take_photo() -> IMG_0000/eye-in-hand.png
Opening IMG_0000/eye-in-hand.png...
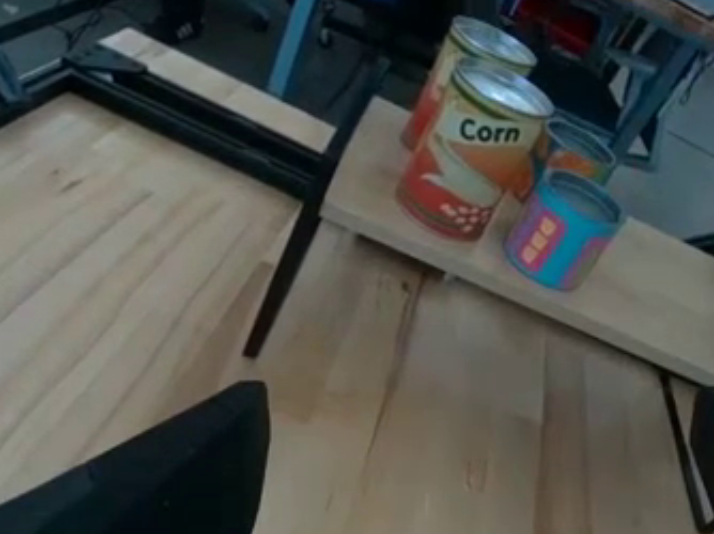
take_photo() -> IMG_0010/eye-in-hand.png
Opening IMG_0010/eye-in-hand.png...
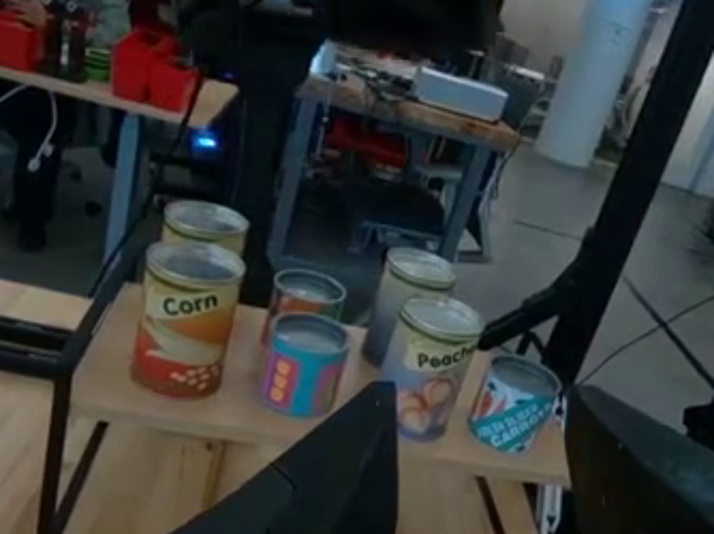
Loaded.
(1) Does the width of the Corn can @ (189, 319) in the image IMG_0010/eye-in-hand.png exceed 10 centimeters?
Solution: No.
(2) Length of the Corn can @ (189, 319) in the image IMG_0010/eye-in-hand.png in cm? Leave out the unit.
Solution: 11.3
